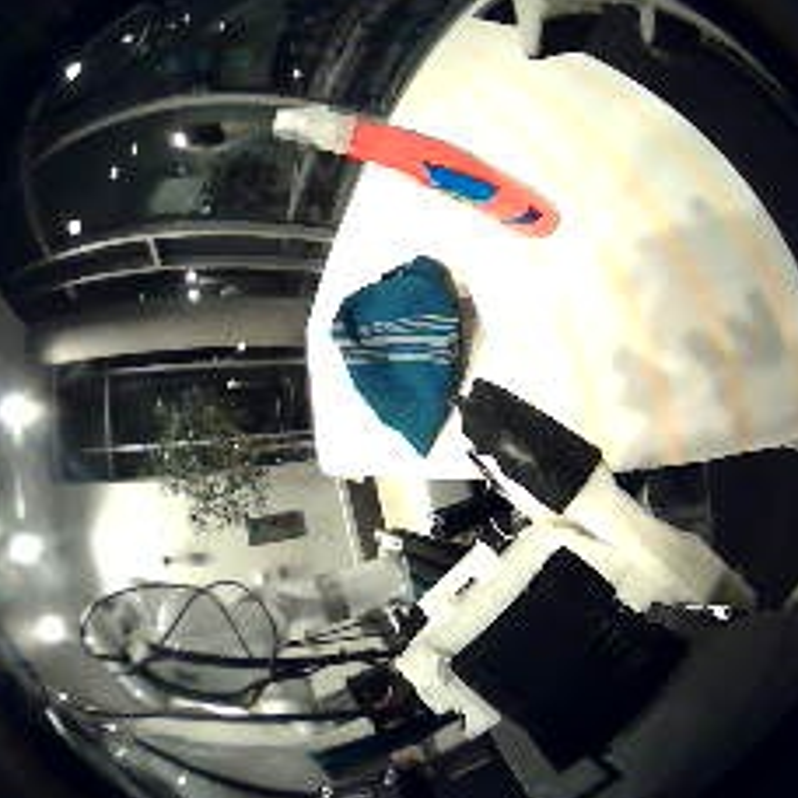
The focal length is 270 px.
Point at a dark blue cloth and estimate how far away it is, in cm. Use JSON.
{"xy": [393, 330], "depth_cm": 37.6}
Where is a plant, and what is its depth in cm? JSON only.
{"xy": [204, 456], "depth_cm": 180.4}
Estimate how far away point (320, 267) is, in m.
2.43
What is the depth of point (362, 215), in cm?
73.5
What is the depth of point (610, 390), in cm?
20.7
